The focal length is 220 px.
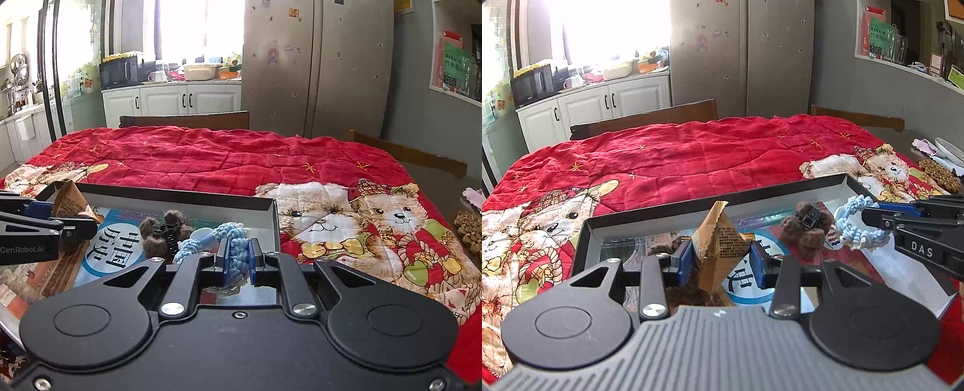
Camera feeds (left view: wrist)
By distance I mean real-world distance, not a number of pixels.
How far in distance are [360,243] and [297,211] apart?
0.292 ft

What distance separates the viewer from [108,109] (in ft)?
5.810

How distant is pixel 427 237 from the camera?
22.2 centimetres

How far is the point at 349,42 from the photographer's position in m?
0.969

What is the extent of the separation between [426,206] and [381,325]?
0.348 m

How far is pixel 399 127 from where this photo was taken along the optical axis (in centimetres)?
105.8

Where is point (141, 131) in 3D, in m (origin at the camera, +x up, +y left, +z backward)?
(0.150, 0.252, -0.526)

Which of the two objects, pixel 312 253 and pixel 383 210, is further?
pixel 383 210

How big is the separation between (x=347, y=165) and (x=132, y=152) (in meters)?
0.428

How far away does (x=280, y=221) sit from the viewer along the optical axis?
26.2 cm

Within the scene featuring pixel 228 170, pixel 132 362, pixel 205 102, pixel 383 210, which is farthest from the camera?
pixel 205 102

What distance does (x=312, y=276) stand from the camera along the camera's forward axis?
0.270 feet

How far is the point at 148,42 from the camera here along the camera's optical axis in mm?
1759

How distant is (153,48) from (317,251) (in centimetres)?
238.8

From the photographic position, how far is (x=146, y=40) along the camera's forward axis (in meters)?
1.734

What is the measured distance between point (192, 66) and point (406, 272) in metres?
1.924

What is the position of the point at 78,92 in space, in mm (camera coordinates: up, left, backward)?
(915, 1514, -1555)

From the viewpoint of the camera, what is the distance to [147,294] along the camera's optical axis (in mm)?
66

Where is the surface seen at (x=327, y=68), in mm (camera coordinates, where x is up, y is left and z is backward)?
(693, -500, -1079)

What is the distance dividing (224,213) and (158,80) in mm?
1863

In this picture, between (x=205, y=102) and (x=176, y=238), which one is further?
(x=205, y=102)

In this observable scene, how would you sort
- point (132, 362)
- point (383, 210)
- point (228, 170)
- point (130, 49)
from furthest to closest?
point (130, 49) > point (228, 170) > point (383, 210) > point (132, 362)

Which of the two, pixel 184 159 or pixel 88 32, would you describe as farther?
pixel 88 32
